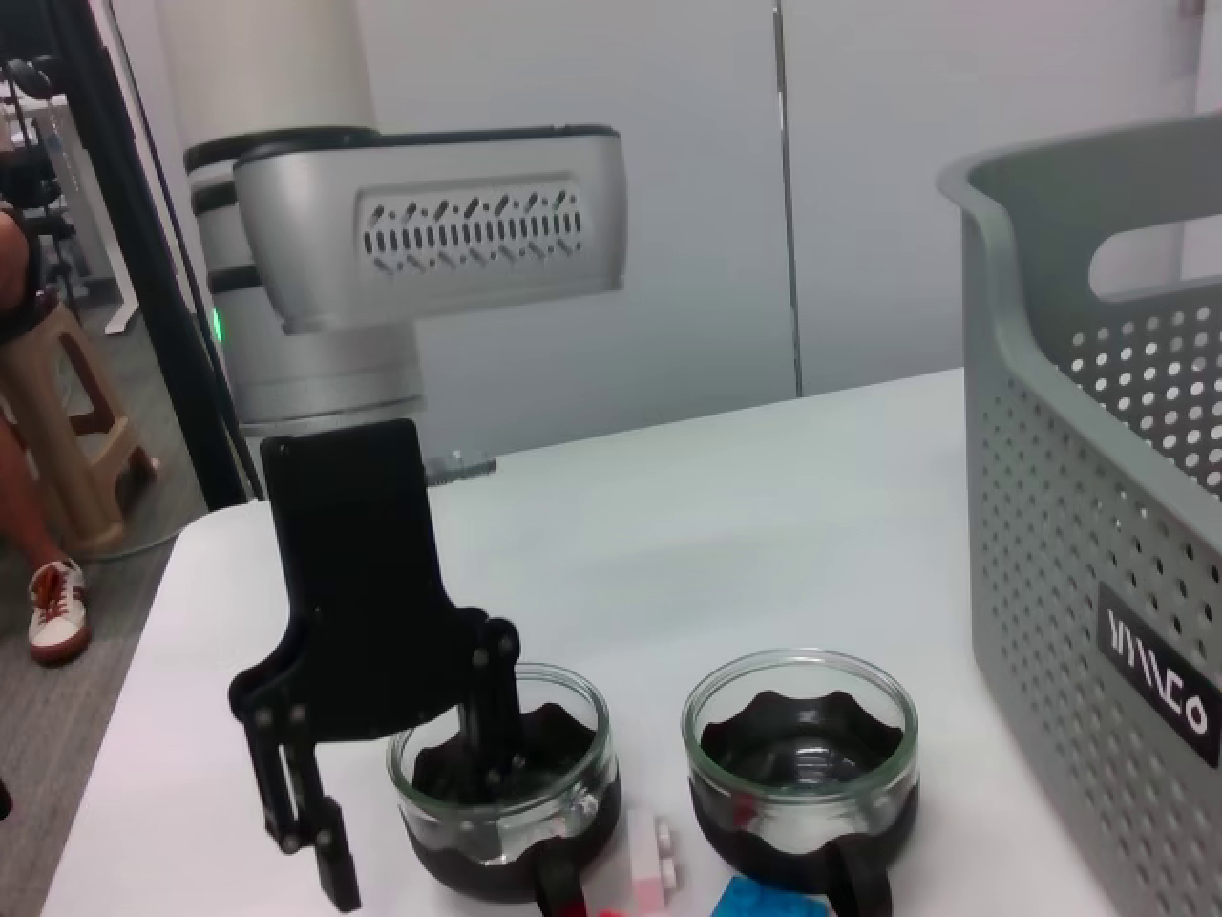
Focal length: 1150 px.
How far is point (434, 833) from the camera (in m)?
0.36
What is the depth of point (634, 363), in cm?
77.4
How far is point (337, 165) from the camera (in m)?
0.29
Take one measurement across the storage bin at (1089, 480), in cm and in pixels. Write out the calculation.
Physical size ≈ 23.5 cm
Edges: (1079, 136), (1079, 851)
Apparent size = 851 - 136 = 715 px
